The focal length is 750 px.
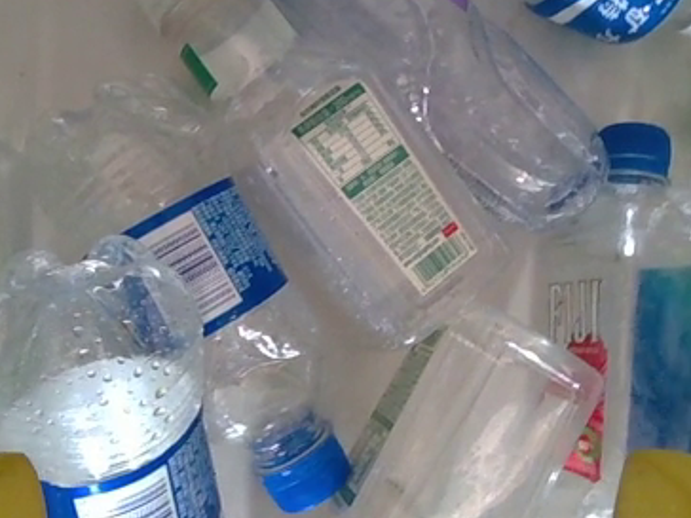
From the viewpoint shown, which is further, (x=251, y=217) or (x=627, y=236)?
(x=627, y=236)

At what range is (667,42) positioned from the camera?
1.190 feet

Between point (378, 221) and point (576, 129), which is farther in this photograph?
point (576, 129)

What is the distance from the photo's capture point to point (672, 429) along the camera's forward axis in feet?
0.931

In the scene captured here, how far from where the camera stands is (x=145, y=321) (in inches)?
7.97

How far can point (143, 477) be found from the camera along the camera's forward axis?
7.59 inches

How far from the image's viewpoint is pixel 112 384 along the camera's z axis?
7.67 inches

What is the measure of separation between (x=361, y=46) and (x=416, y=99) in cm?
2.8

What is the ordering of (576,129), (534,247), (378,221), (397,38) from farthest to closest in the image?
(534,247) → (576,129) → (397,38) → (378,221)

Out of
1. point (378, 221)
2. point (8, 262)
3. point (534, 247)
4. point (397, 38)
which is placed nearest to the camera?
point (8, 262)

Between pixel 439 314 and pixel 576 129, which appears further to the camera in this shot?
pixel 576 129

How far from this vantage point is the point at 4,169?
22.6 cm

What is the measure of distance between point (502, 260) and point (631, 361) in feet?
0.234

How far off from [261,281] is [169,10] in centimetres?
10.3

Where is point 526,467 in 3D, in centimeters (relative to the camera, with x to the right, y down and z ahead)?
(6.0, 6.9, 25.4)

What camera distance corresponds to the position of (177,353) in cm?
20.5

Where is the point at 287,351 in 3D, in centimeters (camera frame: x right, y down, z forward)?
(-1.9, 3.0, 24.7)

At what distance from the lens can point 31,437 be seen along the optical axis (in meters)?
0.192

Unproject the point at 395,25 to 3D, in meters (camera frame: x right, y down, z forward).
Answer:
(0.018, -0.086, 0.269)

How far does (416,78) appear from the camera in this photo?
0.892 ft

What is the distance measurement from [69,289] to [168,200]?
0.041 m

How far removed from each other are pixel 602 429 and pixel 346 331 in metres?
0.102

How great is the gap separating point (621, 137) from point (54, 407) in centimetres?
24.0
